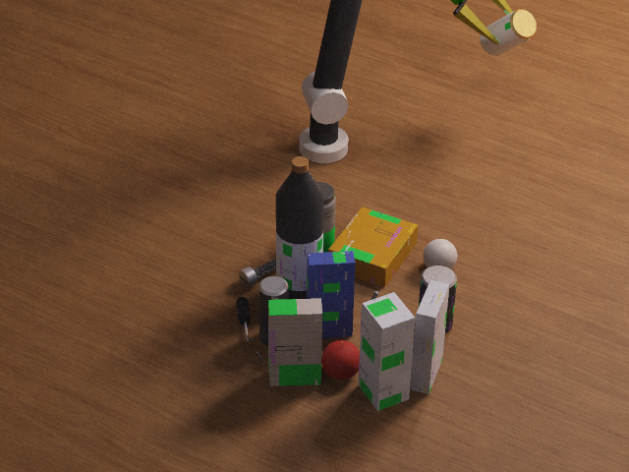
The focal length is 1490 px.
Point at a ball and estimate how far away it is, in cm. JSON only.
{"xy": [439, 254], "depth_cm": 286.4}
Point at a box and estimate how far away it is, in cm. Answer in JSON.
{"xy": [332, 290], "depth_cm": 268.9}
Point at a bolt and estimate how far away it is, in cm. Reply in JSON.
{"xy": [253, 275], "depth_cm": 284.7}
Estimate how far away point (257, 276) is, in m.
2.865
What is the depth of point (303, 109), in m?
3.326
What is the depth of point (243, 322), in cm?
277.7
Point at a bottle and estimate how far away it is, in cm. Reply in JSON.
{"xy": [298, 226], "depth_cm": 270.4}
